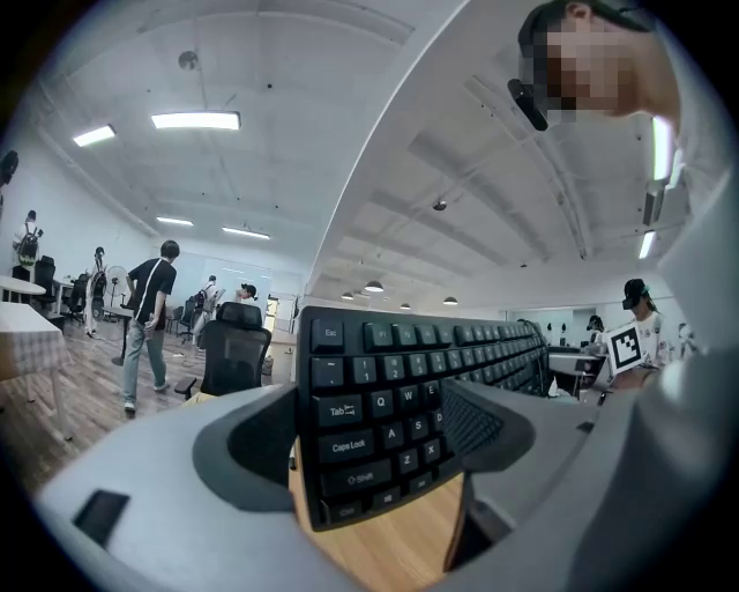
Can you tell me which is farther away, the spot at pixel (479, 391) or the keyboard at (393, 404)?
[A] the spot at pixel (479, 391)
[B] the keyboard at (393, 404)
B
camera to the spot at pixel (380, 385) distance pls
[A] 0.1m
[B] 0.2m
A
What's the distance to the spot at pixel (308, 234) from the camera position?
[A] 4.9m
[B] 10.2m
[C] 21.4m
A
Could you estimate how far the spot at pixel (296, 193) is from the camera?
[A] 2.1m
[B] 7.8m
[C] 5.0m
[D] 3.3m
D
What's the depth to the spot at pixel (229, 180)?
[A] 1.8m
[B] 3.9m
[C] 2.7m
C
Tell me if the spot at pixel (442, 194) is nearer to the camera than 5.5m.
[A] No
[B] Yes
B
